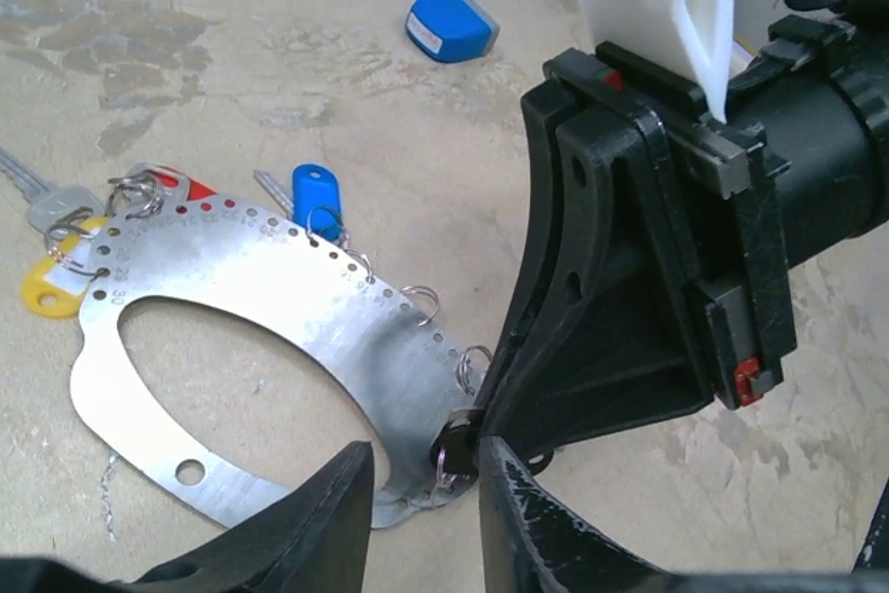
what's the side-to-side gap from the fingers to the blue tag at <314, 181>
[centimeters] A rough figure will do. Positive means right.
-6
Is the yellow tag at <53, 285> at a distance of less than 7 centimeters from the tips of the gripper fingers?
No
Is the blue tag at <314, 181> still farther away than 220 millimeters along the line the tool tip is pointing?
No
